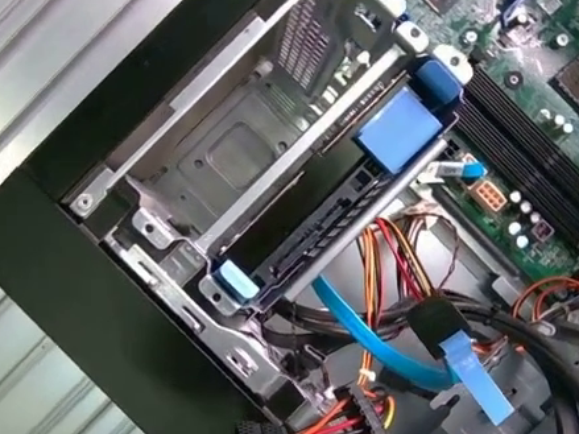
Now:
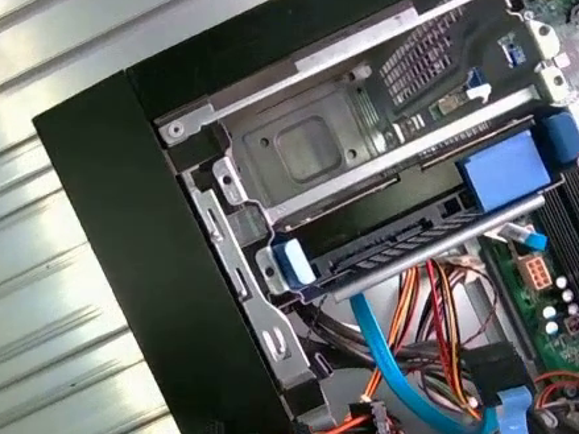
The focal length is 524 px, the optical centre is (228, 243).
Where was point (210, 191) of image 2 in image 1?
[134, 246]
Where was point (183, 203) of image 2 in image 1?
[113, 266]
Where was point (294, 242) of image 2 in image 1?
[228, 263]
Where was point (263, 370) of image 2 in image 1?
[237, 390]
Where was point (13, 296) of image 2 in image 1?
[20, 385]
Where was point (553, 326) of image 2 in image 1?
[523, 239]
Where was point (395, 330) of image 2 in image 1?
[370, 298]
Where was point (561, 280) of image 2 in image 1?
[515, 194]
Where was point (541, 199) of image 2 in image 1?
[443, 142]
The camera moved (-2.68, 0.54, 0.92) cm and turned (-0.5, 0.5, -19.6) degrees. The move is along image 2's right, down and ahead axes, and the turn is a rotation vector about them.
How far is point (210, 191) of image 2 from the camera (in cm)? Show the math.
Same point in image 1: (134, 246)
Lens distortion: small
Corrected for the turn = (134, 246) rotated by (0.5, -0.5, 19.6) degrees = (135, 209)
Parallax in x = 135 - 210 = -75 px
Pixels from centre = 135 - 228 = -93 px
Depth = (focal length × move right - pixels from centre × move ahead) / parallax = (524 × (-2.68) - (-93) × 0.92) / (-75) = (-1404.32 - (-85.56)) / (-75) = -1318.76 / (-75) = 17.6 cm
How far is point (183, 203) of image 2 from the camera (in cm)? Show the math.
Same point in image 1: (113, 266)
Lens distortion: small
Corrected for the turn = (113, 266) rotated by (0.5, -0.5, 19.6) degrees = (108, 221)
Parallax in x = 108 - 183 = -75 px
Pixels from centre = 108 - 228 = -120 px
Depth = (focal length × move right - pixels from centre × move ahead) / parallax = (524 × (-2.68) - (-120) × 0.92) / (-75) = (-1404.32 - (-110.4)) / (-75) = -1293.92 / (-75) = 17.3 cm
